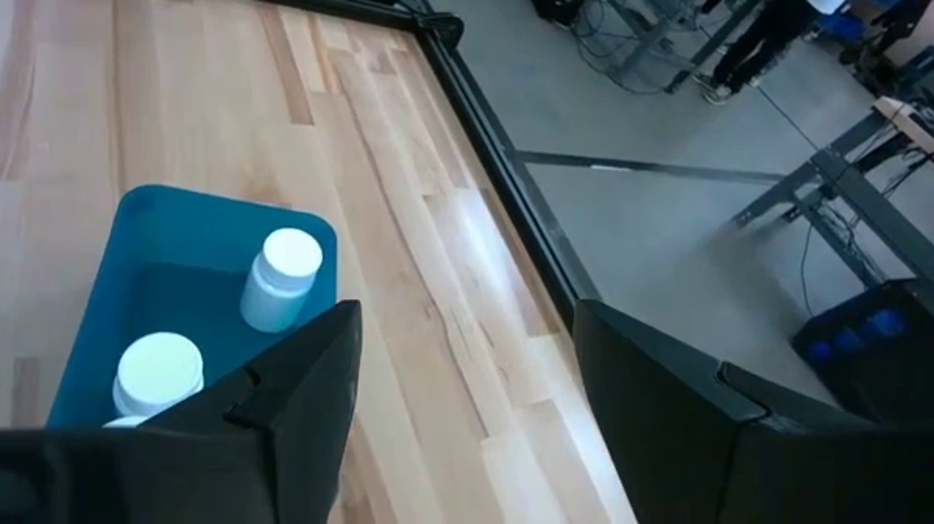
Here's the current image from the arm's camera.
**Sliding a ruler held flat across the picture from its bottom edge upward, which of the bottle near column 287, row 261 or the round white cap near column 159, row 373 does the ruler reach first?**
the round white cap

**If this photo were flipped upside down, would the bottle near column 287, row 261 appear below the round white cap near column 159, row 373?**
yes

